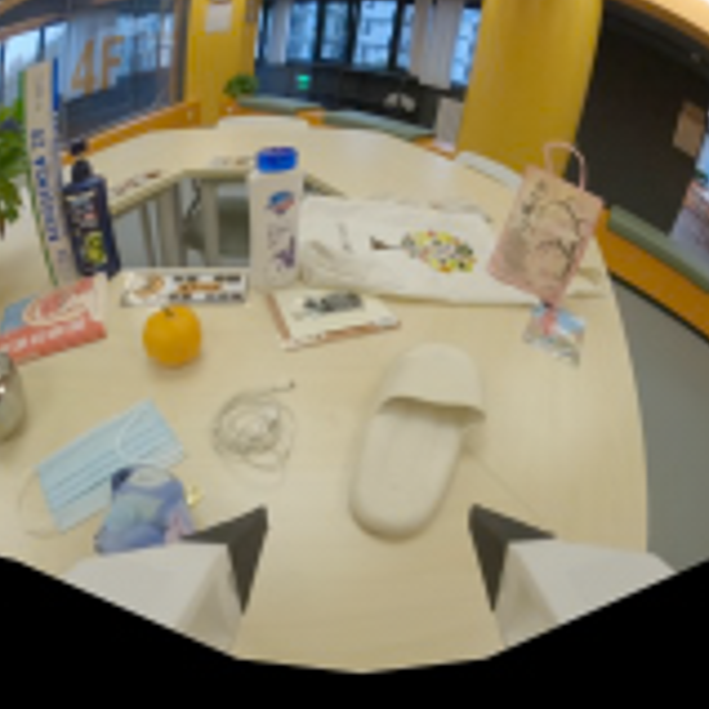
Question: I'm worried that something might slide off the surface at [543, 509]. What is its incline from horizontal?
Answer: 0°

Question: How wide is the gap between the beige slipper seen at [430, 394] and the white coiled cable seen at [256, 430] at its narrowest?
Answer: 7 cm

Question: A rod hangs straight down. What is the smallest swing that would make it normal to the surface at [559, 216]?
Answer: 68°

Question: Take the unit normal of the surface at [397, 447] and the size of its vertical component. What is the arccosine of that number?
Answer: 4°

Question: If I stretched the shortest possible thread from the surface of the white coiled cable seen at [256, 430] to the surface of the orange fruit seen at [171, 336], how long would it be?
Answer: 6 cm

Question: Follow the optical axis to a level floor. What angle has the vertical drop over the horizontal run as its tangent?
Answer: 44°

